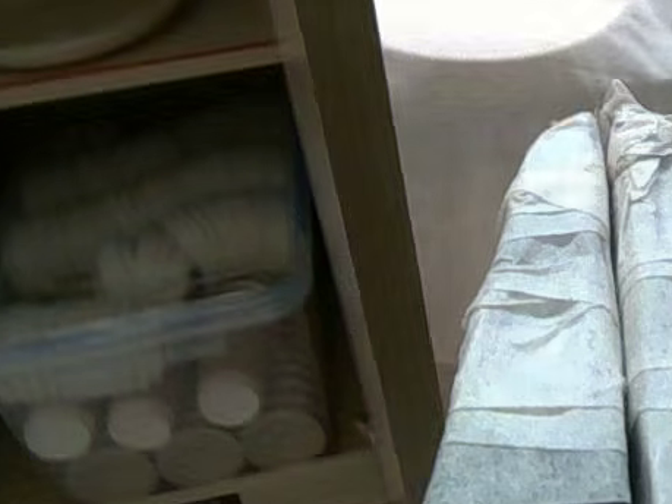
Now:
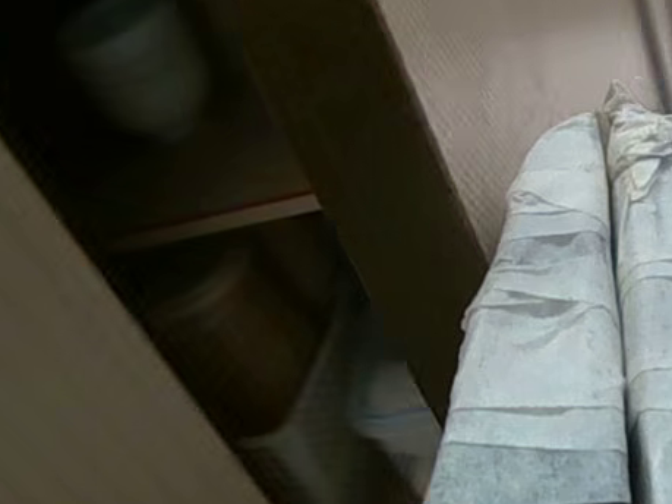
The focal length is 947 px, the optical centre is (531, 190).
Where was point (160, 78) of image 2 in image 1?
out of view
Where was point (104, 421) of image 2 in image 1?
out of view
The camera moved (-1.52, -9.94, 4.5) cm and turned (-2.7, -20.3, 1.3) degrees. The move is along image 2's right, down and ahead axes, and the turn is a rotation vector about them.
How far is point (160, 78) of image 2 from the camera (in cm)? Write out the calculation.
Same point in image 1: out of view, so can't triangulate
Depth ≈ 87.0 cm
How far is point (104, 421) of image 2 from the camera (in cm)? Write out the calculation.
Same point in image 1: out of view, so can't triangulate
Depth ≈ 77.4 cm
